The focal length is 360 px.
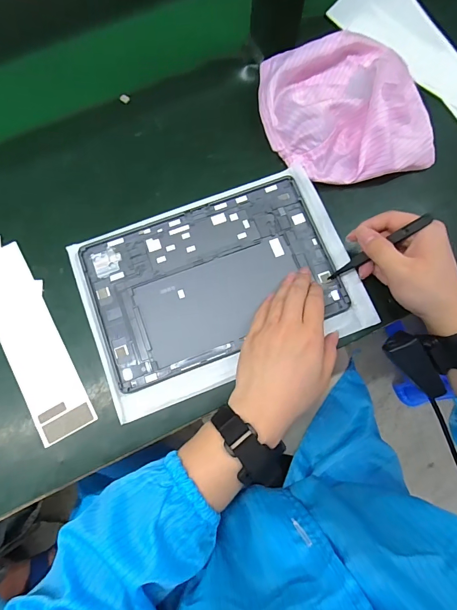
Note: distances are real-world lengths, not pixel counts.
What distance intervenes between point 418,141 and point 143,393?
417mm

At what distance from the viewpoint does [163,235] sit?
403mm

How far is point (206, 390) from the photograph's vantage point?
1.206 feet

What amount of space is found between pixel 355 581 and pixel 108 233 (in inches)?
14.80

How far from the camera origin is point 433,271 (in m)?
0.32

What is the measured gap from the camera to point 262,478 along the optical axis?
12.06 inches

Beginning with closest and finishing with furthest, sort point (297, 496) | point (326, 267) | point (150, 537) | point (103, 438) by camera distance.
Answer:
point (150, 537) < point (297, 496) < point (103, 438) < point (326, 267)

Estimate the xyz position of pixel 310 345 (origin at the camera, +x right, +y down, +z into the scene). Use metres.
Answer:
(0.073, 0.036, 0.319)

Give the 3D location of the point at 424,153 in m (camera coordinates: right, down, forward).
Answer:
(0.227, -0.174, 0.414)

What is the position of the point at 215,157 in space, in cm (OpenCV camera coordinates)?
(-1.6, -17.8, 43.4)

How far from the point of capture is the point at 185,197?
417mm

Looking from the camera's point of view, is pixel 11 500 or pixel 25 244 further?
pixel 25 244

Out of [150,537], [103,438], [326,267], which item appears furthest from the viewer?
[326,267]

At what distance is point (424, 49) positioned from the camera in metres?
0.46

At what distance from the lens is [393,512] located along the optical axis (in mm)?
269

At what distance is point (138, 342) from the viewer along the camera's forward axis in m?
0.38

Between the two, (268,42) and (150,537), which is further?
(268,42)

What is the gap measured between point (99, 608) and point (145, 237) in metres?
0.33

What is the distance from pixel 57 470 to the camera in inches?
13.76

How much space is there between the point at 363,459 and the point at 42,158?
575mm

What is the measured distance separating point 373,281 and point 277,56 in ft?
0.94

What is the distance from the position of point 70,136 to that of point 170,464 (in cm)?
39.9

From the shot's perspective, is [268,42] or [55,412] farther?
[268,42]
